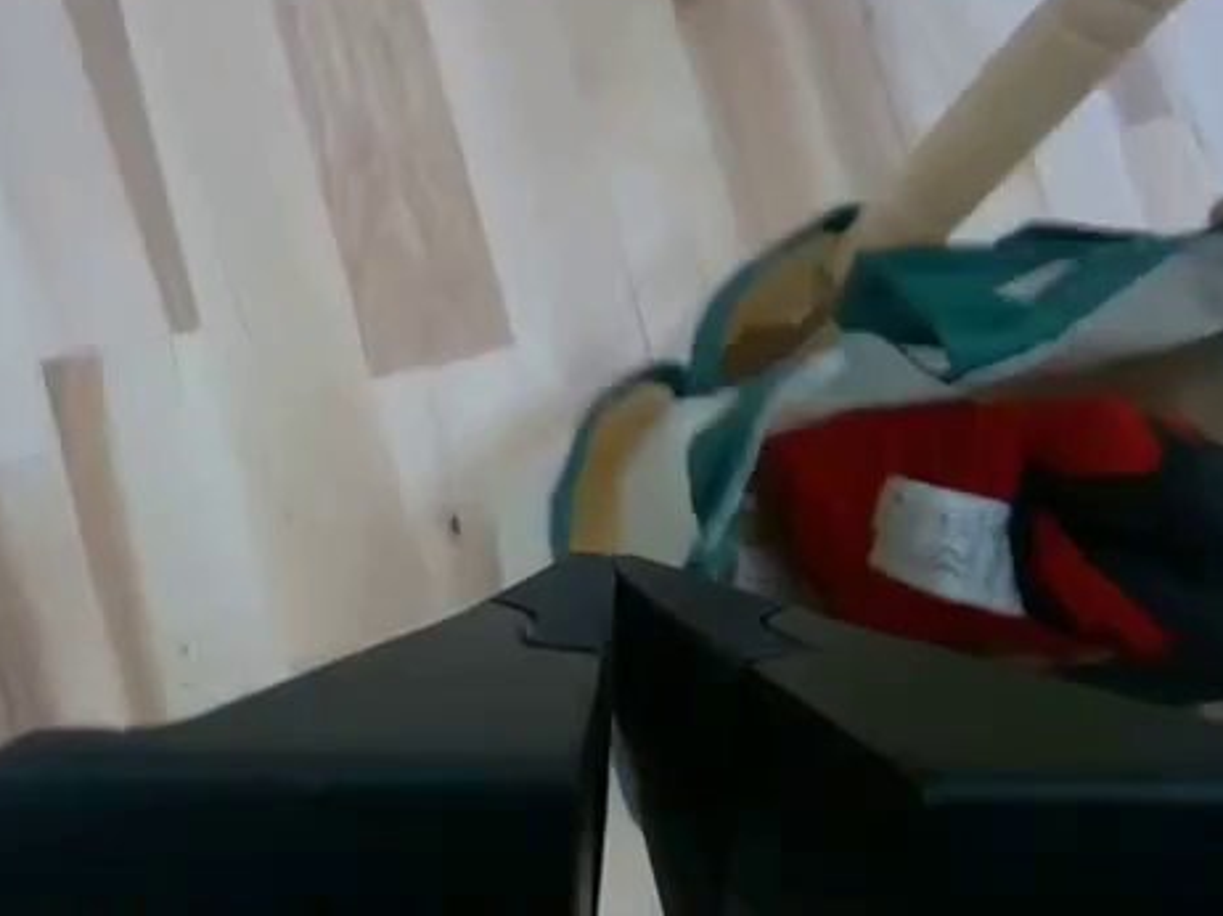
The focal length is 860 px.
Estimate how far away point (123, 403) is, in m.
0.239
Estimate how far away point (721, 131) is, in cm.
29.7
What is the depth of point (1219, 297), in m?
0.184
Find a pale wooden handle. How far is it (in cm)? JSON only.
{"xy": [1105, 3], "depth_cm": 13.6}
